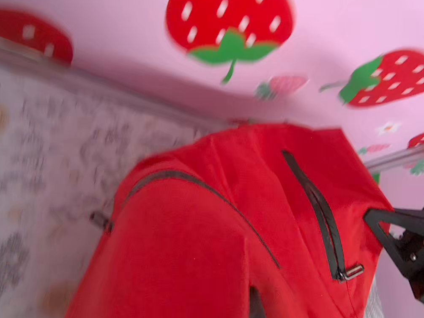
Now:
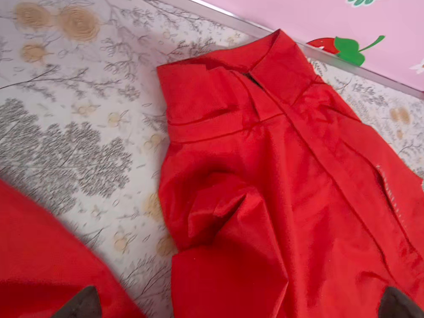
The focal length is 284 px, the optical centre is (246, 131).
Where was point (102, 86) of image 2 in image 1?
[4, 181]
